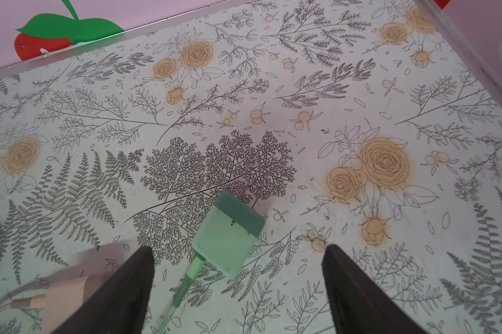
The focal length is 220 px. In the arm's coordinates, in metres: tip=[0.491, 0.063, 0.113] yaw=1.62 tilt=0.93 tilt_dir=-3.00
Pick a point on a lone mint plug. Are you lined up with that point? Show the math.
Lone mint plug: at (227, 237)
Spot straight below the gripper: (254, 256)
Gap right in the image ≈ -0.017 m
Gap up in the image ≈ 0.012 m
Image right, in the arm's axes = (cos(yaw), sin(yaw)) = (cos(1.62), sin(1.62)) = (-0.049, 0.999)
Image up, in the arm's axes = (-sin(yaw), cos(yaw)) = (-0.999, -0.049)
Move = gap right × image right + gap up × image up = -0.017 × (-0.049, 0.999) + 0.012 × (-0.999, -0.049) = (-0.011, -0.018) m
Target = tip + move = (0.491, 0.063) + (-0.011, -0.018) = (0.480, 0.045) m
Length of the move = √((-0.011)² + (-0.018)²) = 0.021 m
Lined up (within 0.02 m)? 0.021 ≥ 0.02, so no
